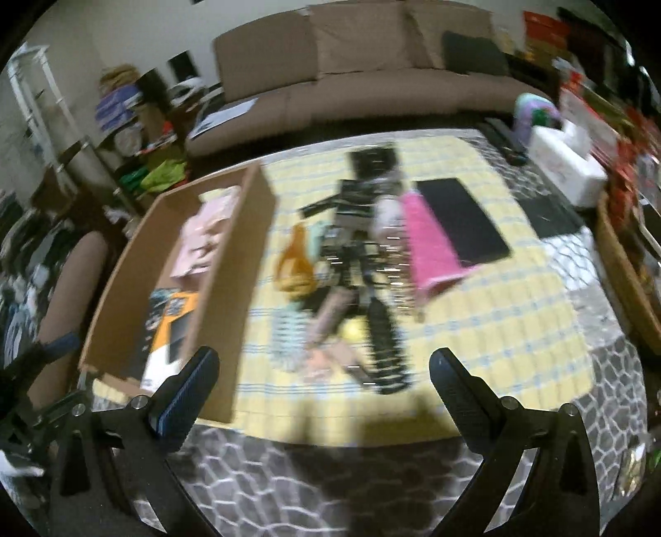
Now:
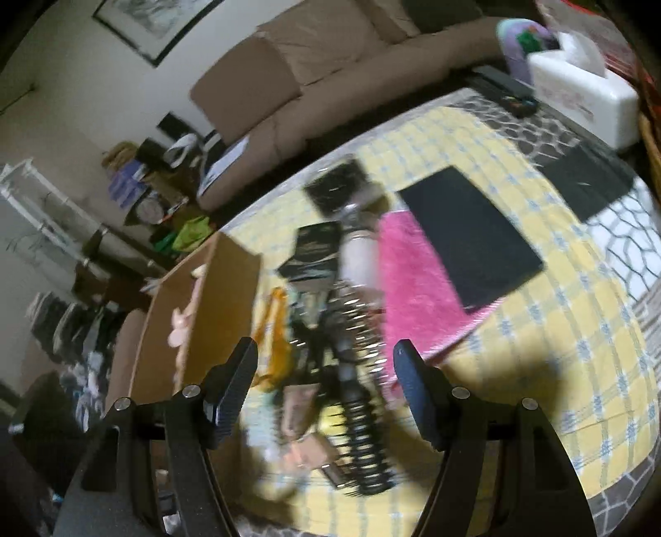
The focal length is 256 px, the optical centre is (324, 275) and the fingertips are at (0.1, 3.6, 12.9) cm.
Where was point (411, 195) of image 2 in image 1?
[425, 187]
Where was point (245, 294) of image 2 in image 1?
[263, 222]
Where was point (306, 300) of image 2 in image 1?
[339, 233]
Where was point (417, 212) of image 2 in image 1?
[429, 199]
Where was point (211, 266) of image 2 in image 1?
[249, 186]
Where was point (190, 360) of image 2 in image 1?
[225, 255]
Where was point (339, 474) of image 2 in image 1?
[362, 373]
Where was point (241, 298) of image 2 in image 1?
[261, 224]
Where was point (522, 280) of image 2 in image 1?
[497, 258]
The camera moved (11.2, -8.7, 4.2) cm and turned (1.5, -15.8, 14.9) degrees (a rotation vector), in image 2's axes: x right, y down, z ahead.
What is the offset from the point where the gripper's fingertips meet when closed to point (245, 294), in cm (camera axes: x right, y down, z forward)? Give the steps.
Match in image 1: (263, 222)
Lens distortion: small
Corrected for the turn = (263, 222) rotated by (-1.5, 15.8, -14.9) degrees = (324, 238)
Disparity in x = 324 − 245 = 79 px
Pixels from centre = 324 − 324 = 0 px
Depth = (focal length × move right − pixels from centre × move ahead) ÷ disparity = (256 × 11.2 − 0 × 4.2) ÷ 79 = (2867.2 − 0) ÷ 79 = 2867.2 ÷ 79 = 36.3 cm
Right of the camera ≈ -11.7 cm
Down from the camera ≈ 2.8 cm
Offset = (right, down, depth) − fingertips = (-11.7, 2.8, 36.3) − (0.1, 3.6, 12.9) = (-11.8, -0.8, 23.4) cm
Between the fingers? no
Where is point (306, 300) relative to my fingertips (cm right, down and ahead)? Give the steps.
Match in image 1: (339, 233)
Lens distortion: small
Corrected for the turn = (339, 233) rotated by (-1.5, 15.8, -14.9) degrees = (401, 226)
Disparity in x = 401 − 306 = 95 px
Pixels from centre = 401 − 324 = 77 px
Depth = (focal length × move right − pixels from centre × move ahead) ÷ disparity = (256 × 11.2 − 77 × 4.2) ÷ 95 = (2867.2 − 323.4) ÷ 95 = 2543.8 ÷ 95 = 26.8 cm
Right of the camera = (x − centre x) × depth ÷ focal length = (306 − 324) × 26.8 ÷ 256 = -1.9 cm
Down from the camera = (y − centre y) × depth ÷ focal length = (300 − 275) × 26.8 ÷ 256 = 2.6 cm
Offset = (right, down, depth) − fingertips = (-1.9, 2.6, 26.8) − (0.1, 3.6, 12.9) = (-2.0, -1.0, 13.9) cm
Between the fingers? no
